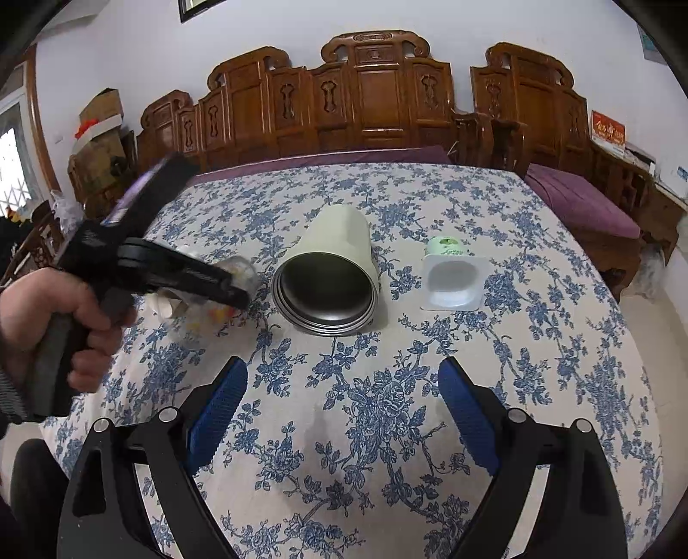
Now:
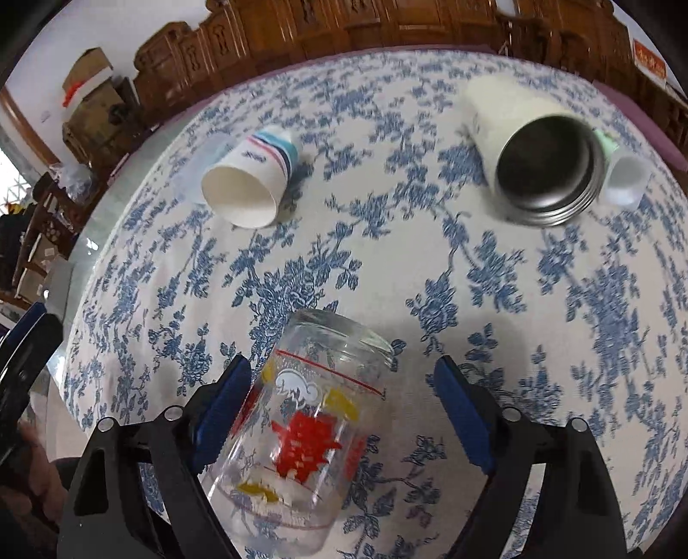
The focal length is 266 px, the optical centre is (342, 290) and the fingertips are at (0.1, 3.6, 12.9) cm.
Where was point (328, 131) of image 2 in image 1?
[232, 249]
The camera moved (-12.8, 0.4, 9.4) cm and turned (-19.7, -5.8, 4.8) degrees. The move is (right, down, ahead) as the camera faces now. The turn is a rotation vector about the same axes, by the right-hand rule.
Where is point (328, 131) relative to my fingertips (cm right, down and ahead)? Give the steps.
In image 1: (232, 249)
Lens distortion: too large to triangulate
Estimated depth: about 26.5 cm
Right of the camera: about -1.6 cm
Down from the camera: about -18.2 cm
From the fingertips = (right, down, depth) - fingertips = (-1.6, -18.2, 26.5) - (0.1, 3.6, 12.9) = (-1.7, -21.8, 13.6) cm
Between the fingers? no
